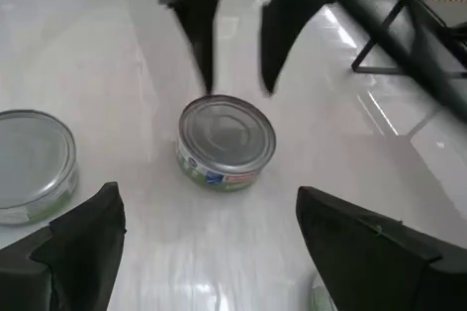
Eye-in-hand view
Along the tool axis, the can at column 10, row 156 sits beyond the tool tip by 11.5 centimeters.
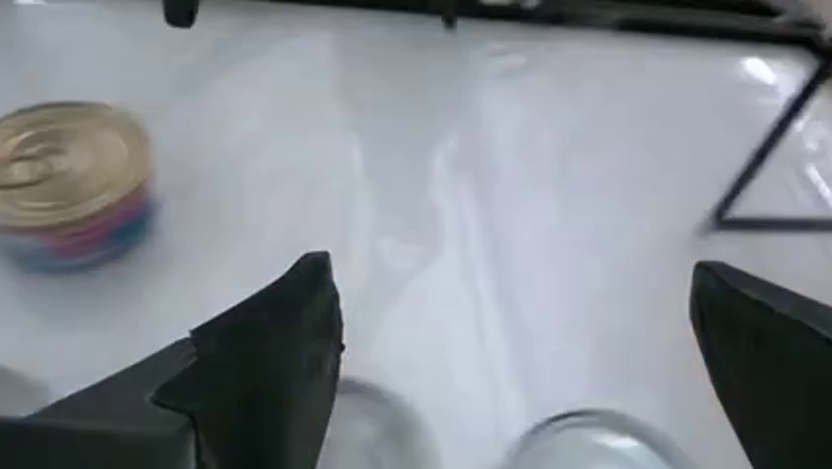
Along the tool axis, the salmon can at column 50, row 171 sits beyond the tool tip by 19.7 centimeters.
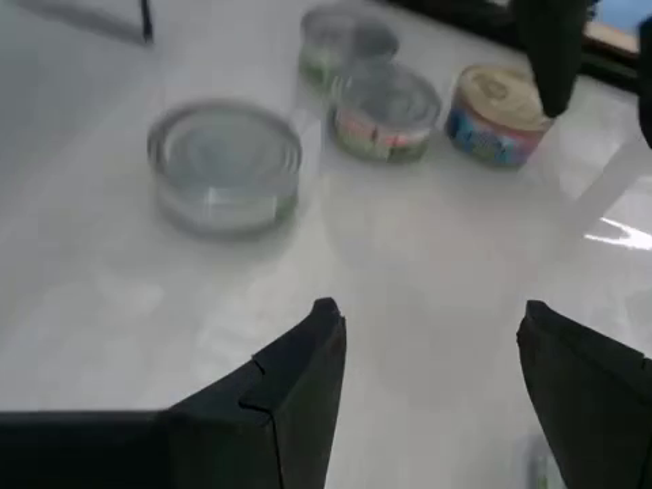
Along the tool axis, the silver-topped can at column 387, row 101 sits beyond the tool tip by 24.5 centimeters.
